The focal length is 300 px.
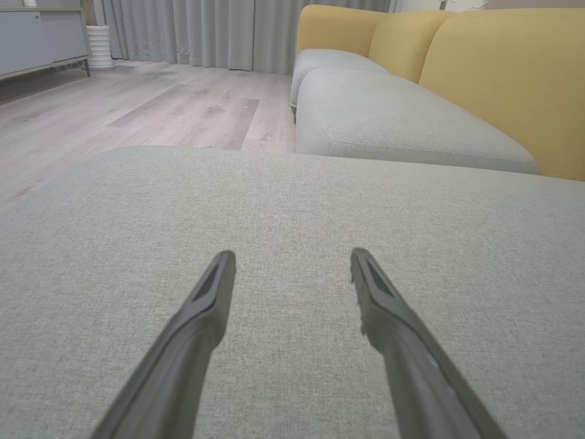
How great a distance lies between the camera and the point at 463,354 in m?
0.195

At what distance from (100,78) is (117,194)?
116.00 inches

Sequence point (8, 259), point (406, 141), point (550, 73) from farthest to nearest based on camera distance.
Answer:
point (550, 73) → point (406, 141) → point (8, 259)

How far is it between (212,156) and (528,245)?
40.2 cm

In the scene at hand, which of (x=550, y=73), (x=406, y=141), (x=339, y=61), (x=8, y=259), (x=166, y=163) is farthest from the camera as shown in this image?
(x=339, y=61)

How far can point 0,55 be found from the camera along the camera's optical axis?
1691mm

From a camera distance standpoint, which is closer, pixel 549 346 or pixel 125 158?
pixel 549 346

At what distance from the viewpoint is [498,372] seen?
18.7 cm

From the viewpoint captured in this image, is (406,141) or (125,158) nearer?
(125,158)

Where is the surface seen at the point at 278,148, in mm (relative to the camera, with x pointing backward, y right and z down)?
(-1548, -71, -365)

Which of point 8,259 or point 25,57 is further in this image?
point 25,57

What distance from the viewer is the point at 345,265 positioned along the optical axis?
25.1 cm

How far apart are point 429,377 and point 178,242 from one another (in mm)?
240

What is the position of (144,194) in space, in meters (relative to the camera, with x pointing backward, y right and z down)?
(-0.327, -0.164, -0.027)

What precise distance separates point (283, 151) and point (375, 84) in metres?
0.540

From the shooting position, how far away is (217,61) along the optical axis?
11.823ft

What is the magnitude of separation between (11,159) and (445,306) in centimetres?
162.3

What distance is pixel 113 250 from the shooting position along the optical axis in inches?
9.81

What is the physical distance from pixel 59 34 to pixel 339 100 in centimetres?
247.7

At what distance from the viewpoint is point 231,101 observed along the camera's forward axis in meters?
2.264

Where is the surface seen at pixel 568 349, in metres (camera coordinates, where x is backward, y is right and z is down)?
(-0.203, 0.200, 0.094)

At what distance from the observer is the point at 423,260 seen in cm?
26.3

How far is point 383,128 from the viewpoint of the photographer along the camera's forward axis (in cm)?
71.3
